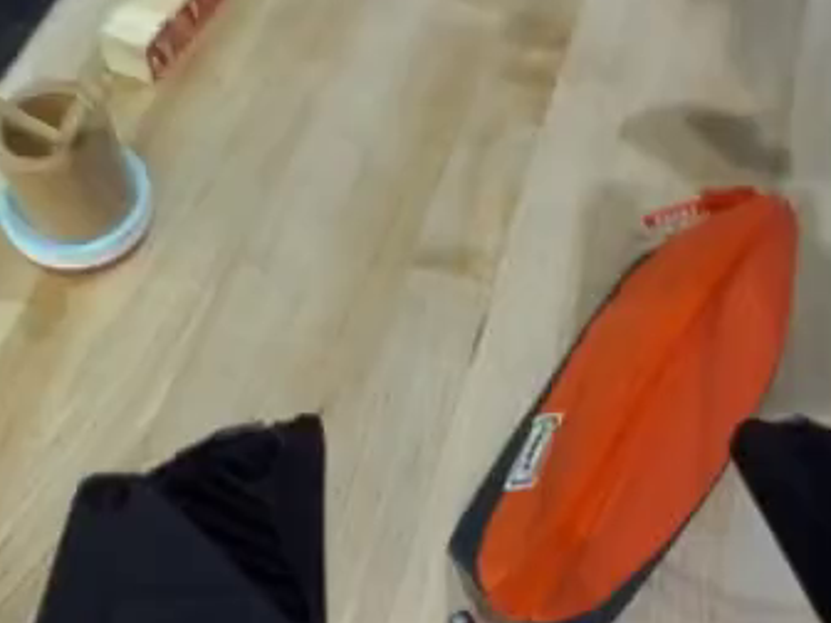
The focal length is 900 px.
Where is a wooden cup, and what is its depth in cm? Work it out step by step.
Pixel: (68, 179)
Endpoints: (26, 89), (99, 235)
Apparent size = sqrt((99 - 26)^2 + (235 - 89)^2) = 163 px
Real size: about 7.7 cm
Depth = focal length * real size / apparent size = 900 * 7.7 / 163 = 42.5 cm
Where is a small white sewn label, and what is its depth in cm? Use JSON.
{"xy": [545, 423], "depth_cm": 39.4}
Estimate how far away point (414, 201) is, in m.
0.502
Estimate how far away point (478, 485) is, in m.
0.426
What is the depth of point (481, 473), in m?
0.429
